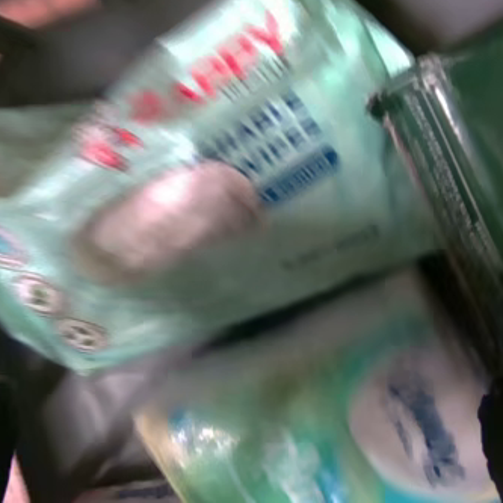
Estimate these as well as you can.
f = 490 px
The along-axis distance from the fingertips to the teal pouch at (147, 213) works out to 1 inch.
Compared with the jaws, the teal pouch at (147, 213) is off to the left.
